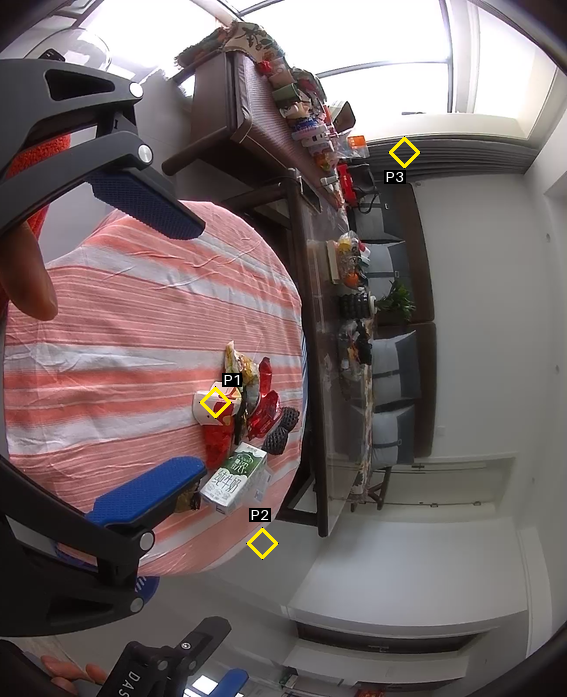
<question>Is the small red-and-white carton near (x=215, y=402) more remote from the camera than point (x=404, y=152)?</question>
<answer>No</answer>
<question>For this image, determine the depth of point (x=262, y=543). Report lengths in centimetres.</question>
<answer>132.0</answer>
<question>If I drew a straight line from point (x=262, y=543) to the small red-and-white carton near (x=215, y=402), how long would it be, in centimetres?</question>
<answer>148.7</answer>
